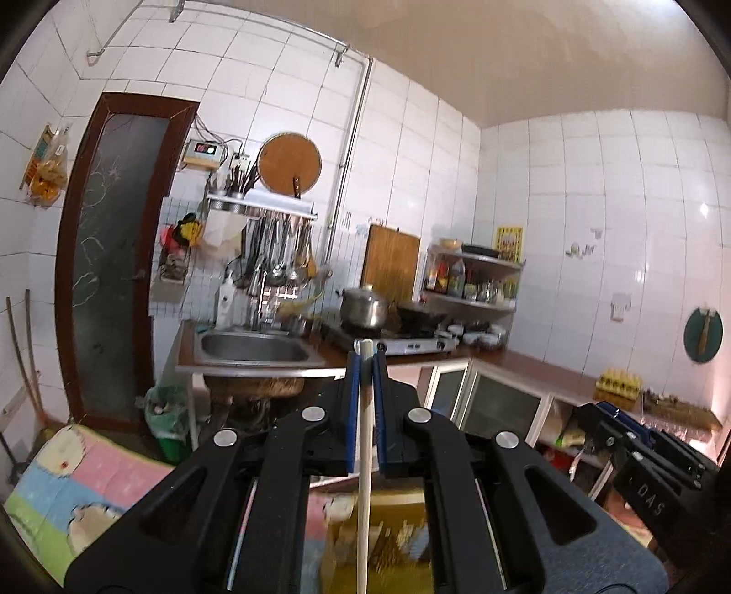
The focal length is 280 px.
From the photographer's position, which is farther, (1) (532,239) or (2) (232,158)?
(1) (532,239)

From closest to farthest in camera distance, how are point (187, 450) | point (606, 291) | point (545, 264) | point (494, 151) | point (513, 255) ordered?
point (187, 450) < point (606, 291) < point (545, 264) < point (513, 255) < point (494, 151)

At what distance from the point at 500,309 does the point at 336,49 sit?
219.3 cm

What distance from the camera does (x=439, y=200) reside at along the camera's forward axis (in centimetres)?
209.4

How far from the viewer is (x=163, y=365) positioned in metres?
1.186

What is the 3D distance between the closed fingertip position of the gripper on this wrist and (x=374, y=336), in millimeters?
1220

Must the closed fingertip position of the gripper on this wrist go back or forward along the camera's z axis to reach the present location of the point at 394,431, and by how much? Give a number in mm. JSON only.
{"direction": "back", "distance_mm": 57}

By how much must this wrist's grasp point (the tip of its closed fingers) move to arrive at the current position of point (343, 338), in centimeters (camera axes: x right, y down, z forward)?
(-10.2, 18.5, 116.8)

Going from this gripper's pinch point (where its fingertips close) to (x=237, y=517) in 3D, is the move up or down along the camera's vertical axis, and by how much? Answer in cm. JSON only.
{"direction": "down", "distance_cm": 2.0}

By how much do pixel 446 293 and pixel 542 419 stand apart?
3.764ft

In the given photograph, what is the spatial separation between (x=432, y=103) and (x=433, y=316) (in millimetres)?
1747

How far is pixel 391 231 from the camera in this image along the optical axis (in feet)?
6.076

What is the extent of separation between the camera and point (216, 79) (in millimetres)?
1070

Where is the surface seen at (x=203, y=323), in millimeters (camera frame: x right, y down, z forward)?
(-812, 163, 1251)

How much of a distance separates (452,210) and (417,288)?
2.406 feet

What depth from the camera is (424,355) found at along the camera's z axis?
146.5 cm

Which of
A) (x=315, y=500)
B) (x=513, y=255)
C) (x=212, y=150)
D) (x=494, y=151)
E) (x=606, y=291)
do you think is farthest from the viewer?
(x=494, y=151)

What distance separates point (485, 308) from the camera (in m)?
2.143

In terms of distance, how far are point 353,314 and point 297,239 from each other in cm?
51.0

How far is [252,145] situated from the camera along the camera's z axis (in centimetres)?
128.1

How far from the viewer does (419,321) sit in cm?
156.5

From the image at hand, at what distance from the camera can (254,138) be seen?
50.38 inches

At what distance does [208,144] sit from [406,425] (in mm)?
1529

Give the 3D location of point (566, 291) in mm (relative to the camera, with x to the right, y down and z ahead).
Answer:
(1411, 2, 1622)

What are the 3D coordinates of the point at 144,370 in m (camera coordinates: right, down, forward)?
(-1.185, 0.425, 1.123)

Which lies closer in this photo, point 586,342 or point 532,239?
point 586,342

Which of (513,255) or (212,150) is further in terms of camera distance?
(513,255)
